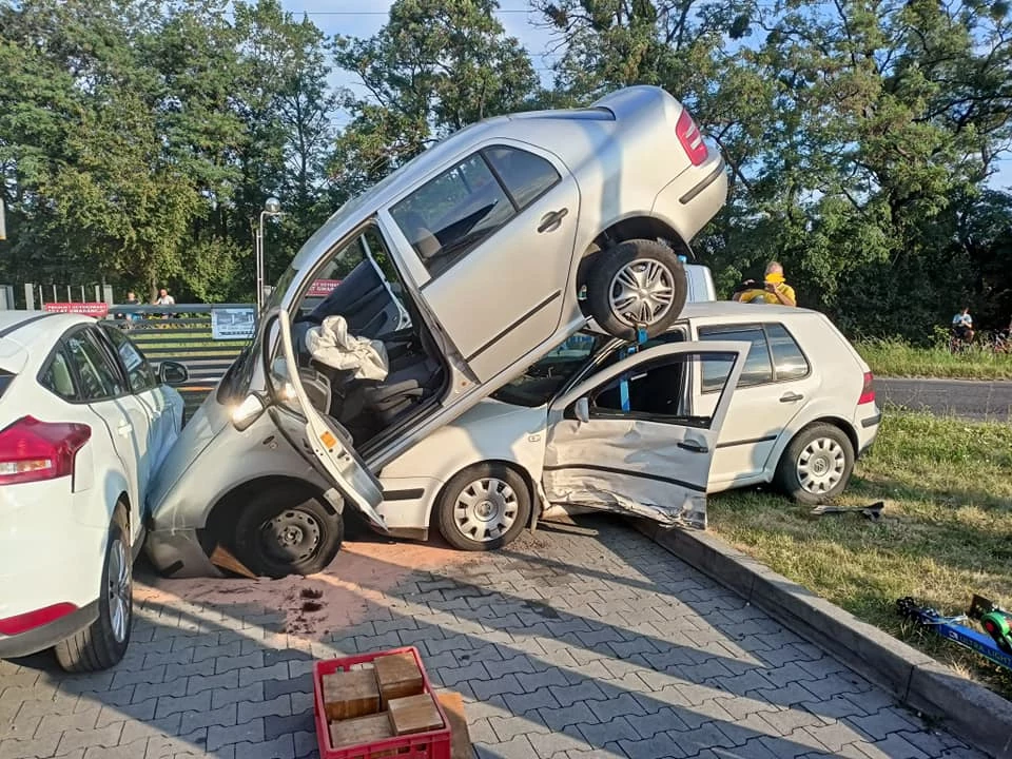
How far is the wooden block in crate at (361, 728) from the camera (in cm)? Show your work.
Edge pixels: (330, 736), (391, 725)
Physical size ~ 23.0 cm
Size in the image = sqrt((391 - 330)**2 + (736 - 725)**2) = 62 px
Focal length ~ 720 px
Depth = focal length * physical size / size in the image = 720 * 23.0 / 62 = 267.1 cm
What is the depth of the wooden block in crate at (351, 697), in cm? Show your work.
Edge pixels: (322, 694), (380, 695)
Physical size ~ 22.8 cm
Size in the image = sqrt((380 - 322)**2 + (695 - 694)**2) = 58 px
Depth = focal length * physical size / size in the image = 720 * 22.8 / 58 = 283.0 cm
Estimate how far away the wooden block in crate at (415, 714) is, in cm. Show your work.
Edge pixels: (389, 720), (439, 710)
Physical size ~ 19.2 cm
Size in the image = sqrt((439 - 389)**2 + (720 - 710)**2) = 51 px
Depth = focal length * physical size / size in the image = 720 * 19.2 / 51 = 271.1 cm
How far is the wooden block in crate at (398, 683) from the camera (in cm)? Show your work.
Edge pixels: (388, 653), (406, 696)
Physical size ~ 19.3 cm
Size in the image = sqrt((406 - 388)**2 + (696 - 653)**2) = 47 px
Depth = focal length * physical size / size in the image = 720 * 19.3 / 47 = 295.7 cm
